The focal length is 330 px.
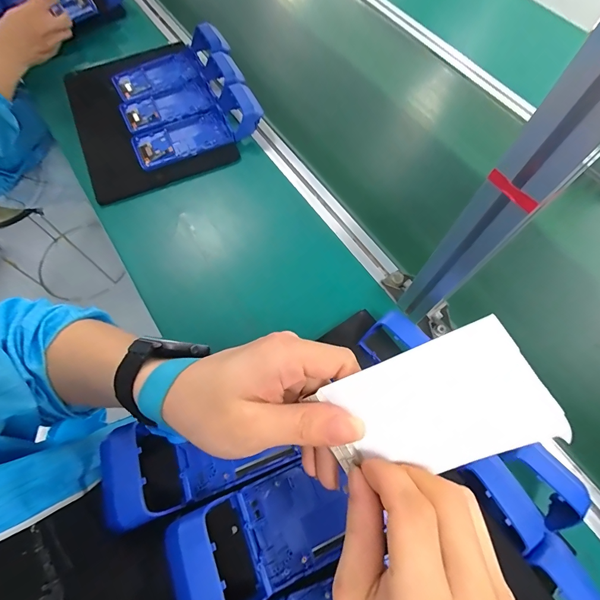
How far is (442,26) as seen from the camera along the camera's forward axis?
1609 mm

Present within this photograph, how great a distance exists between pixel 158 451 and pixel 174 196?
17.42 inches

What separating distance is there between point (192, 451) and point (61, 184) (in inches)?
39.82

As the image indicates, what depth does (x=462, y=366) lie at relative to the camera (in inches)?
6.29

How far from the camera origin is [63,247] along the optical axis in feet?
4.860

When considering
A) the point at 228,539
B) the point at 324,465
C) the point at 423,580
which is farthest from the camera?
the point at 228,539

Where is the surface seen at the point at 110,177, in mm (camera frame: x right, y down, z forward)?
(-328, -212, 571)

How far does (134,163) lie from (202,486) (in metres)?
0.531

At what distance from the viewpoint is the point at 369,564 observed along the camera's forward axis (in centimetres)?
16.0

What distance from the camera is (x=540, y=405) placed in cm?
15.7

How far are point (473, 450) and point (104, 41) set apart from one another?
1.058 m

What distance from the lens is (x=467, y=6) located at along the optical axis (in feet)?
4.841

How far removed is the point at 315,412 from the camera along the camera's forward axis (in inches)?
7.22

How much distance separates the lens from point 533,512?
1.014 feet

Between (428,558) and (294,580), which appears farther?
(294,580)

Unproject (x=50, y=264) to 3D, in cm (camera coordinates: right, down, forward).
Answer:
(-116.1, -16.4, 153.8)

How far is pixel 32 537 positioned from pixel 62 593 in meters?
0.035

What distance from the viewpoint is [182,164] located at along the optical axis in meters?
0.580

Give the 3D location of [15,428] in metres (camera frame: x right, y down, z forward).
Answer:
(-0.215, 0.097, 0.250)

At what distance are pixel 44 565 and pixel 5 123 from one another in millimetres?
752

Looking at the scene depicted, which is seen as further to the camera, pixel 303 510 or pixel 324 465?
pixel 303 510

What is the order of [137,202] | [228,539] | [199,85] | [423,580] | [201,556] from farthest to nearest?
[199,85] → [137,202] → [228,539] → [201,556] → [423,580]

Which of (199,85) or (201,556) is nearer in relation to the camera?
(201,556)
